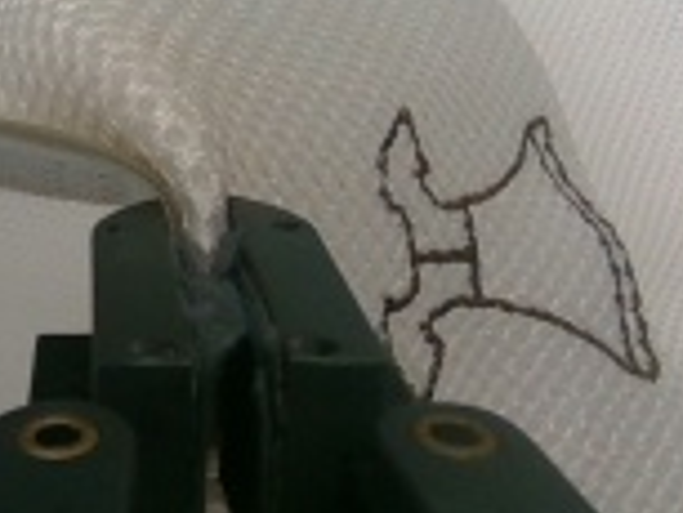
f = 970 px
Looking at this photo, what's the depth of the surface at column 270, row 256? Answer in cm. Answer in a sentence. The estimated depth of the surface at column 270, row 256 from the camera is 9.7 centimetres.
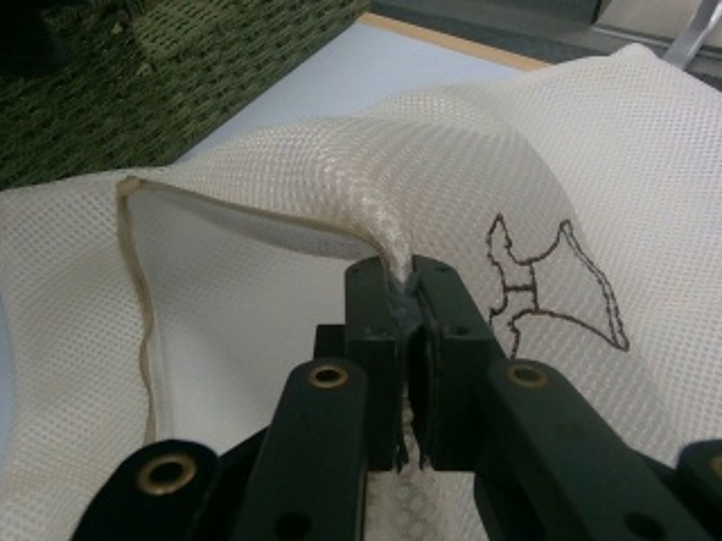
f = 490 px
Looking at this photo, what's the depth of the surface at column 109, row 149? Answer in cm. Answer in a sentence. The estimated depth of the surface at column 109, row 149 from the camera is 32.7 centimetres.
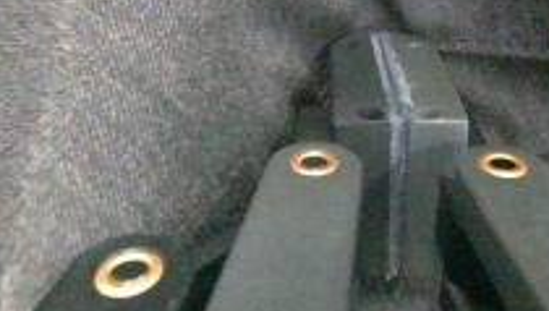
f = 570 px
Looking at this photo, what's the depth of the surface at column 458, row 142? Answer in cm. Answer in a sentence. The estimated depth of the surface at column 458, row 142 from the camera is 8.6 centimetres.
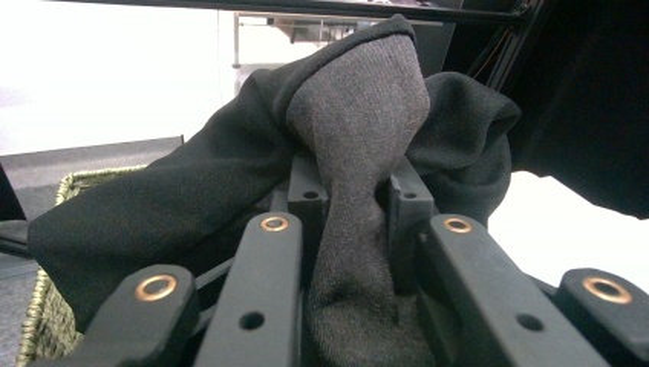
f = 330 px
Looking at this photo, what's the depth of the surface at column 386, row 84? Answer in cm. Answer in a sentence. The estimated depth of the surface at column 386, row 84 from the camera is 9.3 centimetres.
